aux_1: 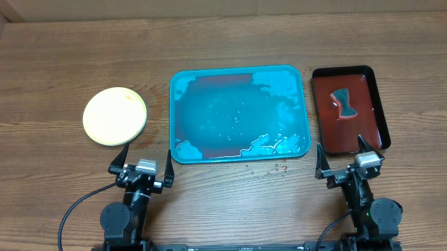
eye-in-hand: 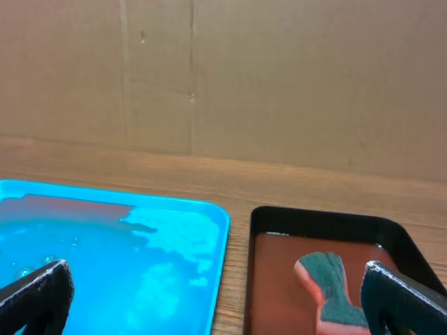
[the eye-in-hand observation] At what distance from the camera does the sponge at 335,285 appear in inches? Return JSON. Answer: {"estimate_in": 12.0}
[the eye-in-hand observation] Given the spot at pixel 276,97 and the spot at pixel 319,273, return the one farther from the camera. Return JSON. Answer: {"estimate": "spot at pixel 276,97"}
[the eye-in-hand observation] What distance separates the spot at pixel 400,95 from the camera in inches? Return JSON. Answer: {"estimate_in": 21.6}
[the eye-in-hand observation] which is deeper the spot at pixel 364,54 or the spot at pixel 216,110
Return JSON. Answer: {"estimate": "spot at pixel 216,110"}
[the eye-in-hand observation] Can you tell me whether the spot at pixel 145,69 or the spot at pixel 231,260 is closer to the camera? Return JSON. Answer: {"estimate": "spot at pixel 231,260"}
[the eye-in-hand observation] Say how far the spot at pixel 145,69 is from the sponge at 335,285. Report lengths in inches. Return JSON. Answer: {"estimate_in": 20.4}
